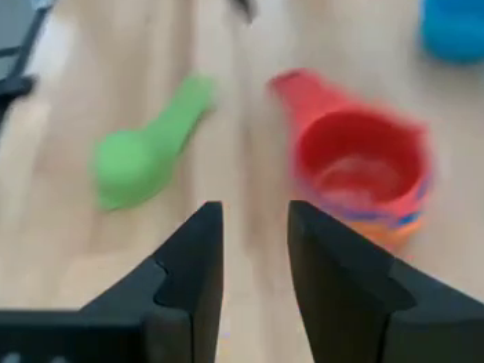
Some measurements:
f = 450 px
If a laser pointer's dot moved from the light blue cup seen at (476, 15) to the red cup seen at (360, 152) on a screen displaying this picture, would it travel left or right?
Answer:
Left
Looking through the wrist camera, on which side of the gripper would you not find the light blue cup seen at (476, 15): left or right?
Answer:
Left
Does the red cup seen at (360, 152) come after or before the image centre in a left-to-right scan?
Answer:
After
